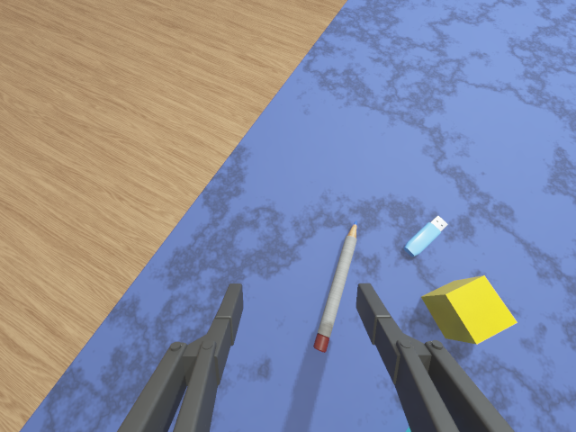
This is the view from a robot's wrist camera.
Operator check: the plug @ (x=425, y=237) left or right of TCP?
Easy: right.
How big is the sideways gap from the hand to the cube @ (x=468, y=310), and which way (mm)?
It's 124 mm right.
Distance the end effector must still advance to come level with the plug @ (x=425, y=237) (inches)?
Approximately 2.4 in.
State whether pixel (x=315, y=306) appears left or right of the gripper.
For pixel (x=315, y=306), it's right.
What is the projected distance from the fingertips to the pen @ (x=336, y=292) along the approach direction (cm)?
Estimated 2.9 cm.
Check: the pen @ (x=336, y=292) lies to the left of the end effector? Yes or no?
no
